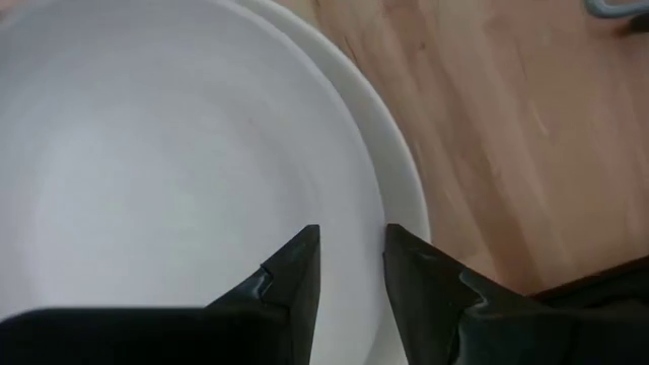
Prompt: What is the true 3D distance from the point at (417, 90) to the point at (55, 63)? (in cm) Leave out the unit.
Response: 17.9

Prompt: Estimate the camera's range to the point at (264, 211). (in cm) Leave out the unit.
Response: 16.0

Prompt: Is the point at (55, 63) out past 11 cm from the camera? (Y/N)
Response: Y

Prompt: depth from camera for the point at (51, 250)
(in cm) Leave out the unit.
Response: 16.0

